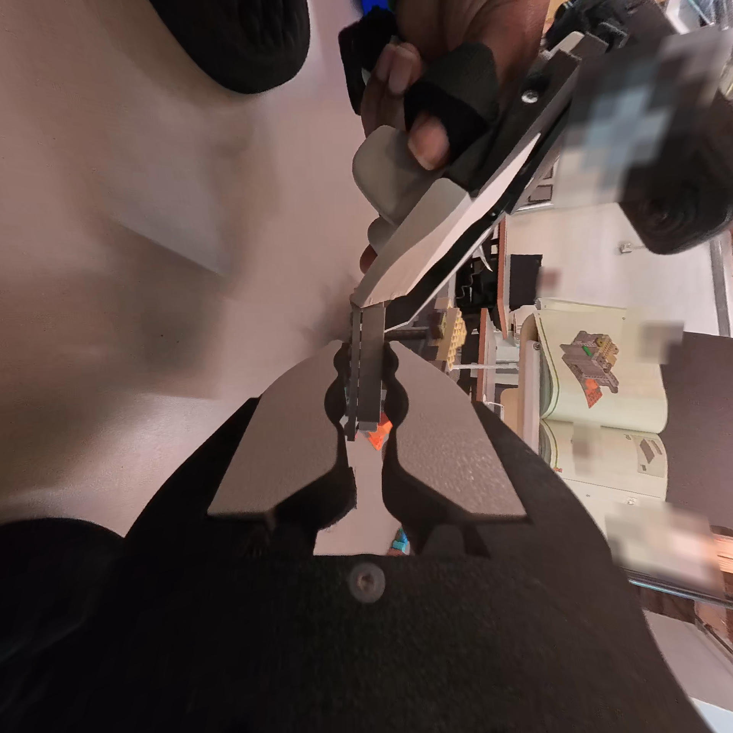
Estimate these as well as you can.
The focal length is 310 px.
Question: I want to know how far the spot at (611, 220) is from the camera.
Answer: Maybe 4.285 meters.

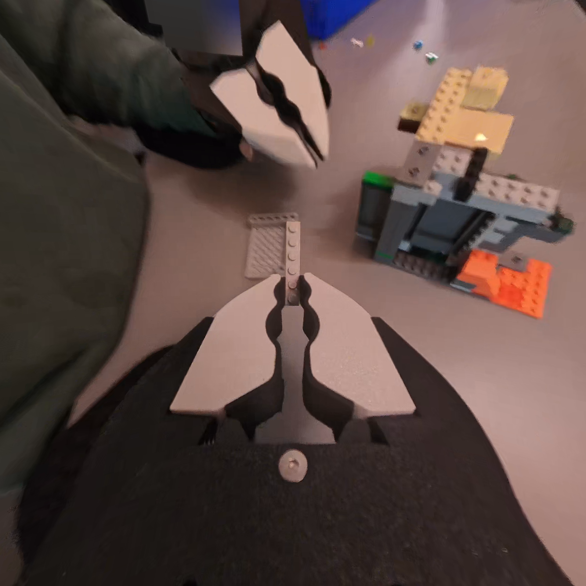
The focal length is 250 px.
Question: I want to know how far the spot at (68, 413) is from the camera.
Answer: Maybe 0.226 meters.

